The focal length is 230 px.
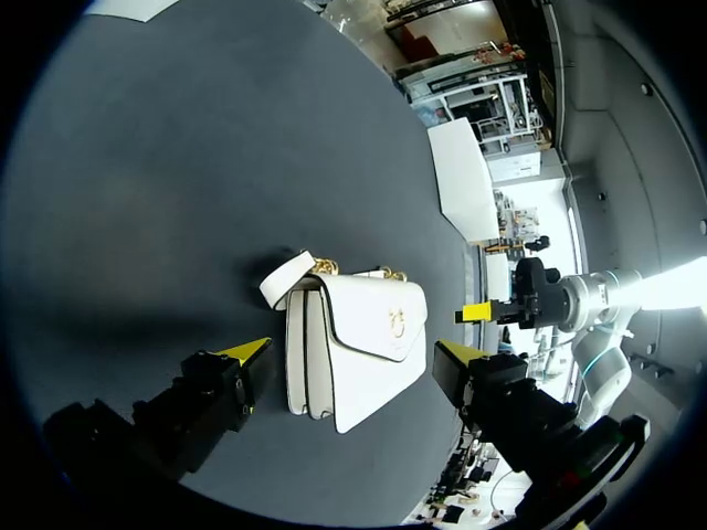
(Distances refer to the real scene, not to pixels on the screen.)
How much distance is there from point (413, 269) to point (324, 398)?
310 millimetres

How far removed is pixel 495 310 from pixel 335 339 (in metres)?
0.231

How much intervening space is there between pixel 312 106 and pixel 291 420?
0.372 meters

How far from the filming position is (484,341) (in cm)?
114.3

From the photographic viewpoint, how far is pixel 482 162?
578 millimetres

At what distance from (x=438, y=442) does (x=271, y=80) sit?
889mm

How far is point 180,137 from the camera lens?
0.132m

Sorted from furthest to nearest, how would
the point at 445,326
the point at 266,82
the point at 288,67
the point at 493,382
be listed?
the point at 445,326 → the point at 288,67 → the point at 266,82 → the point at 493,382

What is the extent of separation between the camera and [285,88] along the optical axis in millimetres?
223

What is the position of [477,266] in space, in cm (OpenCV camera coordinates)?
(65.4, 1.7, 110.5)

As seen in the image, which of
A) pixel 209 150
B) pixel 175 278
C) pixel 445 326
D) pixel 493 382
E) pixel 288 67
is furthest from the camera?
pixel 445 326

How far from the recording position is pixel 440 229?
59.7 cm

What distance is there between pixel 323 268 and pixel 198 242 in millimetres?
113

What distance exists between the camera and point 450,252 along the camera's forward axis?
649 mm

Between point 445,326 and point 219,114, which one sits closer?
point 219,114

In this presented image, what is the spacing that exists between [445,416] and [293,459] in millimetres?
575

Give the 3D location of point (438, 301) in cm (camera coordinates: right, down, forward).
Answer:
(20.2, 9.2, 52.6)

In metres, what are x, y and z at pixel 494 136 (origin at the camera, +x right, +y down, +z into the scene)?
(2.413, -2.170, 3.024)

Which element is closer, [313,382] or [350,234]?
[313,382]

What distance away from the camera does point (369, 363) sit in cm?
20.5

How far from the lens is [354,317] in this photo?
19.8 cm

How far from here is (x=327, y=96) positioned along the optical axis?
0.285 metres
